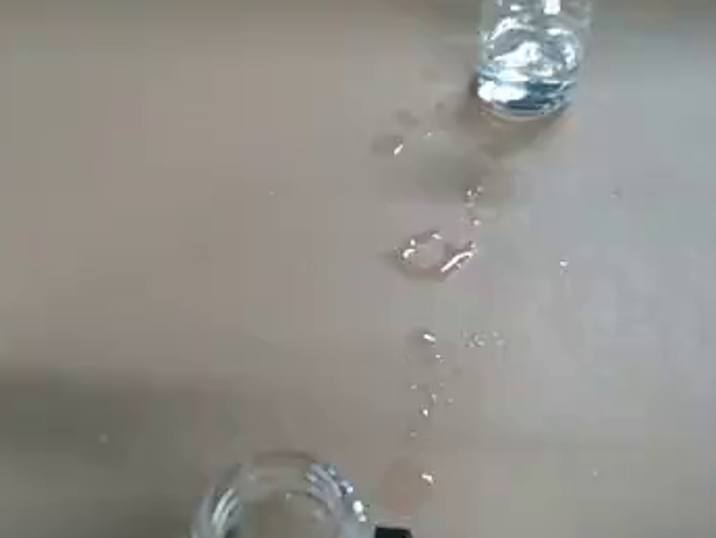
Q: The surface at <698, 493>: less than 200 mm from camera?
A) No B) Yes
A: A)
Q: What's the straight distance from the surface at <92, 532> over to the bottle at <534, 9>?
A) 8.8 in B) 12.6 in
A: B)
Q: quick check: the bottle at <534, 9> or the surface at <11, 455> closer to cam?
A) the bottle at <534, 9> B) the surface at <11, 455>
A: B)
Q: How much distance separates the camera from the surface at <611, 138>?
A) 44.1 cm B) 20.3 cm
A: A)
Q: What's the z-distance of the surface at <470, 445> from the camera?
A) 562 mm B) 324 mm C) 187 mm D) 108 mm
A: B)
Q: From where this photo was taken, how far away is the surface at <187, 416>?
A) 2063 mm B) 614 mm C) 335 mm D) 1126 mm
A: C)
